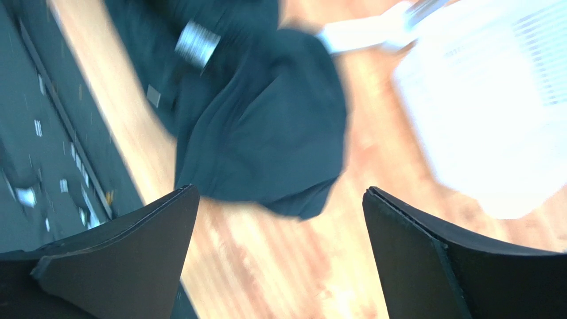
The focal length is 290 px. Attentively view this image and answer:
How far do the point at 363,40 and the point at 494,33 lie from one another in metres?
0.287

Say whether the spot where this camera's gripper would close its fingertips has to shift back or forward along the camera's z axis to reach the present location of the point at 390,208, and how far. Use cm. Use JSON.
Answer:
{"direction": "back", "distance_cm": 3.8}

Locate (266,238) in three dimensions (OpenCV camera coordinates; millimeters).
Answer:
(-17, 100, 358)

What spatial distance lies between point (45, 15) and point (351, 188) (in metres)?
0.413

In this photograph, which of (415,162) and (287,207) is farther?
(415,162)

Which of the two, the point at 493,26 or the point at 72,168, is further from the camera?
the point at 493,26

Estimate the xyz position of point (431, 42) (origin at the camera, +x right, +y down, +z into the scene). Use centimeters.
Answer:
(17.6, -13.5, 33.0)

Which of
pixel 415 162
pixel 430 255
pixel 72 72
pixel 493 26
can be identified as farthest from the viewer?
pixel 493 26

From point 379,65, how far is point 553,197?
0.436m

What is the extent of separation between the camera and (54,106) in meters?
0.296

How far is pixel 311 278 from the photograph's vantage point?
37.3 cm

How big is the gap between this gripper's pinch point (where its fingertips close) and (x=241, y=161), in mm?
145

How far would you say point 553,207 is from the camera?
529 mm

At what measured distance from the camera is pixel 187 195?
13.3cm

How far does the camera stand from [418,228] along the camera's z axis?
0.088 metres

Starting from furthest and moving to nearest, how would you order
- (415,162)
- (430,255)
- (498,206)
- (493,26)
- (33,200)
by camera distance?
(493,26)
(415,162)
(498,206)
(33,200)
(430,255)

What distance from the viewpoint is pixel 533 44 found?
1.615ft

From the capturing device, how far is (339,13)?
1.341ft

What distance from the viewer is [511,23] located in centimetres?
49.7

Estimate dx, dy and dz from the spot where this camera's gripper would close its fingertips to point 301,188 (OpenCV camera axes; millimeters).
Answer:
(22, 13, 137)

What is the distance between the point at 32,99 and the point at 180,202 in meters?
0.279

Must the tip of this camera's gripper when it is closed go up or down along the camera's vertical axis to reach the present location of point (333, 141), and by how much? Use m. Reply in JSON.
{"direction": "up", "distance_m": 0.035}

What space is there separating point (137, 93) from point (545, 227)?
708 mm

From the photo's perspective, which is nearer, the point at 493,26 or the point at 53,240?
the point at 53,240

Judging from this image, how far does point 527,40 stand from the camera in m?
0.496

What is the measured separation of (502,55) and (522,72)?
2.13 inches

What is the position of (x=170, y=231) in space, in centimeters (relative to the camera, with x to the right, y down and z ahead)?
(-4.4, 3.0, 11.4)
